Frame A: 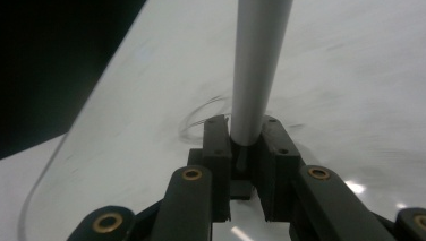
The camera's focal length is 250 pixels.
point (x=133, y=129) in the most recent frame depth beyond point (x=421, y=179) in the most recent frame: 10.8 cm
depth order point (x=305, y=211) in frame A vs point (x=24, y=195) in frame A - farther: point (x=24, y=195) in frame A
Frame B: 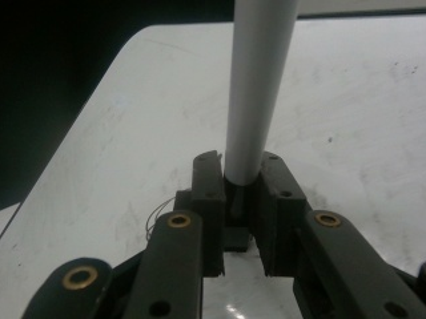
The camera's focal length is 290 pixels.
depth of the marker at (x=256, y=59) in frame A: 6.1 cm
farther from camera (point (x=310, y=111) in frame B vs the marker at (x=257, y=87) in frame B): point (x=310, y=111) in frame B
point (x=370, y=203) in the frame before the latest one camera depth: 8.7 cm
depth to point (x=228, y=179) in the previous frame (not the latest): 7.6 cm
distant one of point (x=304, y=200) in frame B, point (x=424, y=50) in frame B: point (x=424, y=50) in frame B
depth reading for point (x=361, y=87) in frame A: 10.5 cm
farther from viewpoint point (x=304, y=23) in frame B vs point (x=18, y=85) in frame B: point (x=18, y=85) in frame B
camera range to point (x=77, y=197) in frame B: 19.9 cm
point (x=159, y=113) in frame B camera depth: 18.7 cm
